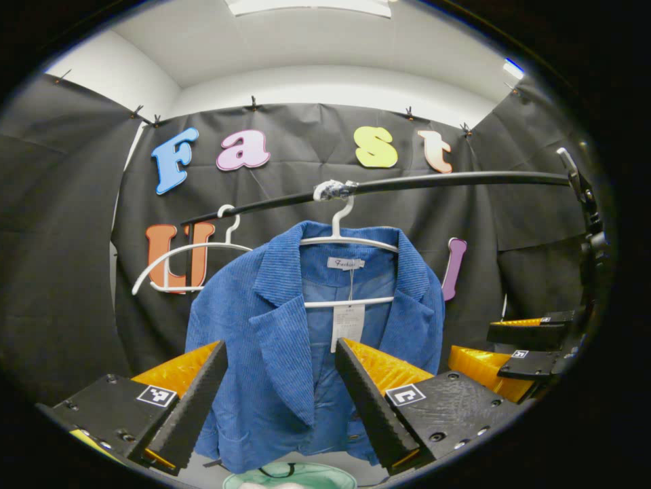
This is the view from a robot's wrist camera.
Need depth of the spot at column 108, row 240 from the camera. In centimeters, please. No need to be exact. 53 centimeters
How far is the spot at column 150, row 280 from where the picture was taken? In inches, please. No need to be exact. 24 inches
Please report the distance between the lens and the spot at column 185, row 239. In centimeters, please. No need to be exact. 67 centimeters
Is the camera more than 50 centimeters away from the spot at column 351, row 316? no
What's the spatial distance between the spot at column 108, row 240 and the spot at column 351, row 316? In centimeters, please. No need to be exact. 93 centimeters
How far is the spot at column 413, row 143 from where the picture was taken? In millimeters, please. 833 millimeters
